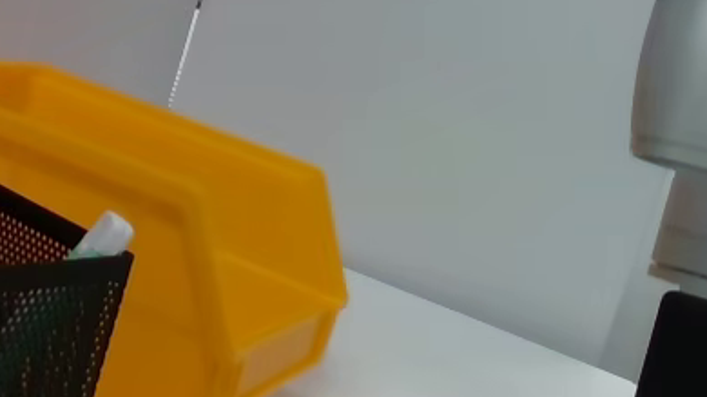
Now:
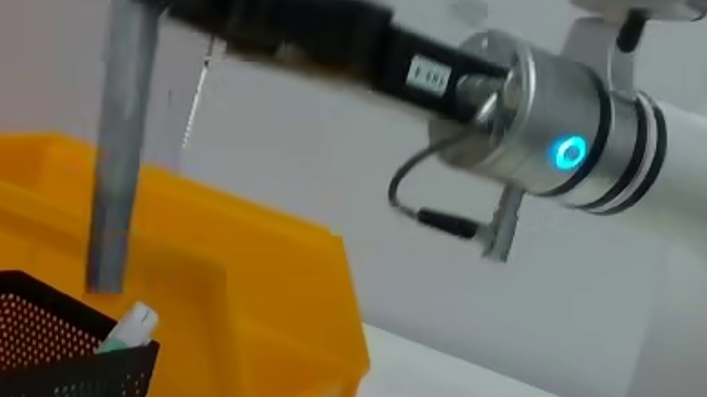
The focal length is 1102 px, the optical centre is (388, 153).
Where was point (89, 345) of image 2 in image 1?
[59, 253]
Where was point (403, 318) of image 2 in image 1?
[387, 265]
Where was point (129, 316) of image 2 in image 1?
[101, 226]
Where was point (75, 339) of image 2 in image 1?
[46, 248]
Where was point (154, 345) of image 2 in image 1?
[128, 256]
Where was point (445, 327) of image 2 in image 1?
[428, 274]
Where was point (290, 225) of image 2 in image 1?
[273, 160]
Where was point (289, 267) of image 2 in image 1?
[270, 201]
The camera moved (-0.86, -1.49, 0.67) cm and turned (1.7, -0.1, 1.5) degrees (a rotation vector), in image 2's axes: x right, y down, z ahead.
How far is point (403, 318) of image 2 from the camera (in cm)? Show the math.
Match in image 1: (387, 265)
Lens distortion: small
Without the rotation = (387, 265) rotated by (-1.7, 0.1, -1.5) degrees = (392, 298)
Shift in y = 298 − 318 = -20 px
Pixels from centre = 298 − 153 = 145 px
Depth = (focal length × move down − pixels from centre × move ahead) / shift = (1102 × (-1.49) − 145 × 0.67) / (-20) = (-1641.98 − 97.15) / (-20) = -1739.13 / (-20) = 87.0 cm
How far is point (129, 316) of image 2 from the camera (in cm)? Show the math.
Match in image 1: (101, 226)
Lens distortion: small
Without the rotation = (101, 226) rotated by (-1.7, 0.1, -1.5) degrees = (105, 266)
Shift in y = 266 − 316 = -50 px
Pixels from centre = 266 − 153 = 113 px
Depth = (focal length × move down − pixels from centre × move ahead) / shift = (1102 × (-1.49) − 113 × 0.67) / (-50) = (-1641.98 − 75.71) / (-50) = -1717.69 / (-50) = 34.4 cm
